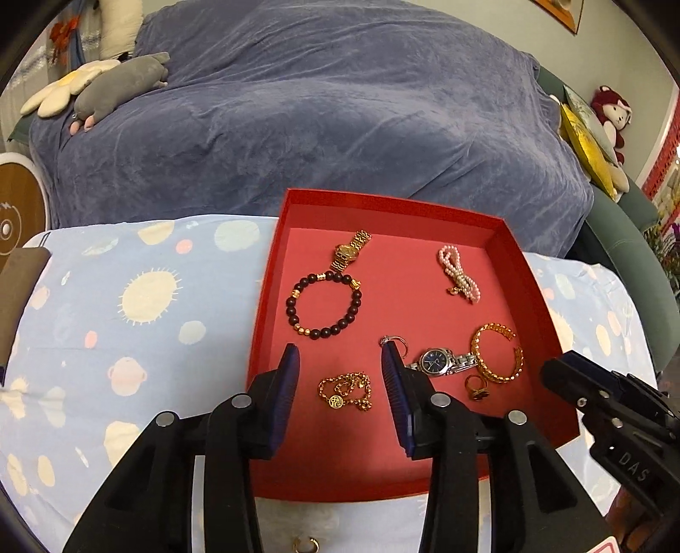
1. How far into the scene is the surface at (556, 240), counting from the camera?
Approx. 75.7 cm
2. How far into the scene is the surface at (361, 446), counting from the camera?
Approx. 15.6 cm
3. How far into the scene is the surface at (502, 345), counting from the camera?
Approx. 21.3 cm
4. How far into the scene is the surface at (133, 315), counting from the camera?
Approx. 18.1 cm
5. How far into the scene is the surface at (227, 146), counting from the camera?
Approx. 55.2 cm
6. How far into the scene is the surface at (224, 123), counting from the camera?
Approx. 51.8 cm
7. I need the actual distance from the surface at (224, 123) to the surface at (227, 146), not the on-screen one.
Approx. 6.1 cm
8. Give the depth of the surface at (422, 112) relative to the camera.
Approx. 60.8 cm
